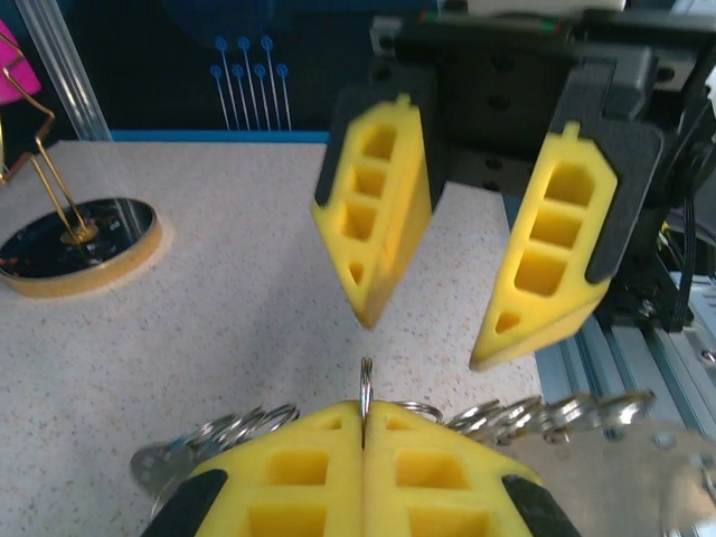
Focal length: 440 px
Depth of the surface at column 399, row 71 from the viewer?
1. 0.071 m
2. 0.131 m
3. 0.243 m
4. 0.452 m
2
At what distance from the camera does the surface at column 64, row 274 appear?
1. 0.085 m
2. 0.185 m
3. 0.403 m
3
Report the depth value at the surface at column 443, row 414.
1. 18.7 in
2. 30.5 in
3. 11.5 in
3
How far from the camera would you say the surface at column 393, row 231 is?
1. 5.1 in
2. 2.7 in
1
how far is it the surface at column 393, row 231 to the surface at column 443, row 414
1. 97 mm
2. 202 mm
2
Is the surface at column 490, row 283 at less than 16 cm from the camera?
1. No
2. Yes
1
